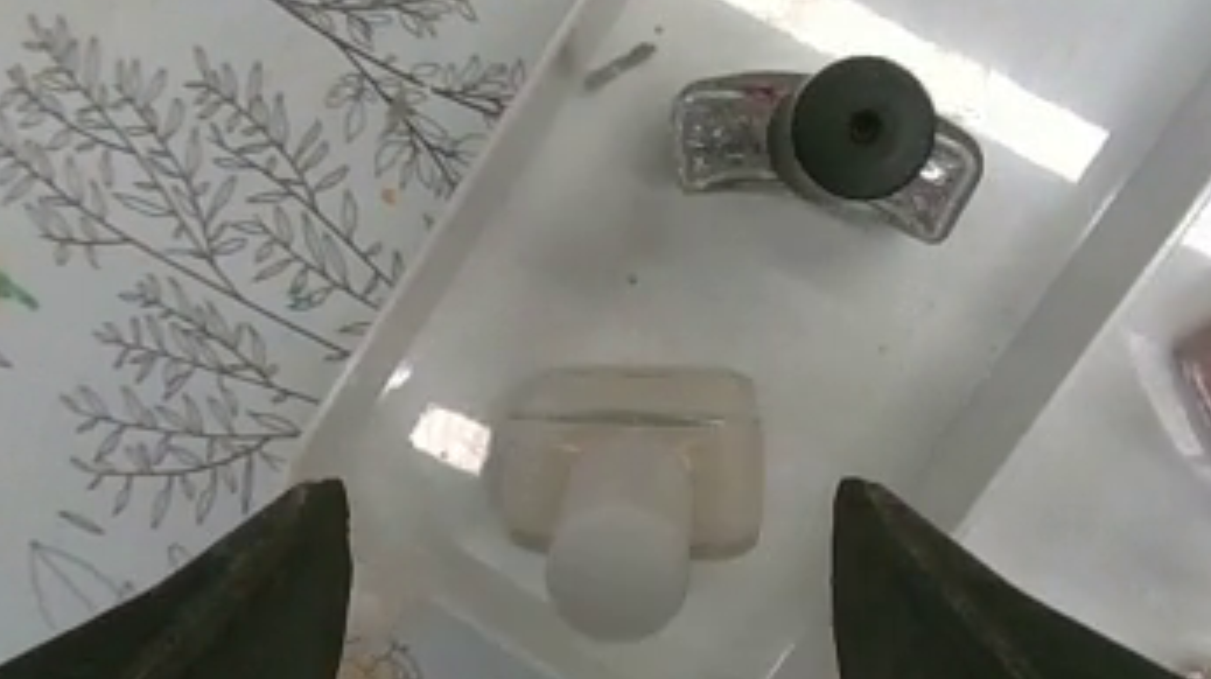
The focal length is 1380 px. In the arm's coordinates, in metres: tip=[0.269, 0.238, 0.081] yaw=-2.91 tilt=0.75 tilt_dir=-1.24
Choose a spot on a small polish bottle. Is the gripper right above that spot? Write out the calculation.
Small polish bottle: at (852, 131)
Spot straight below the gripper: (586, 514)
Error right in the picture ≈ 0.027 m
Error up in the picture ≈ 0.041 m
Picture right, in the arm's axes = (cos(yaw), sin(yaw)) = (cos(-2.91), sin(-2.91)) = (-0.973, -0.230)
Picture up, in the arm's axes = (-sin(yaw), cos(yaw)) = (0.230, -0.973)
Move = error right × picture right + error up × picture up = 0.027 × (-0.973, -0.230) + 0.041 × (0.230, -0.973) = (-0.017, -0.046) m
Goal = tip + move = (0.269, 0.238) + (-0.017, -0.046) = (0.252, 0.192) m
Distance to move = √((-0.017)² + (-0.046)²) = 0.049 m
Lined up (within 0.02 m)? 0.049 ≥ 0.02, so no
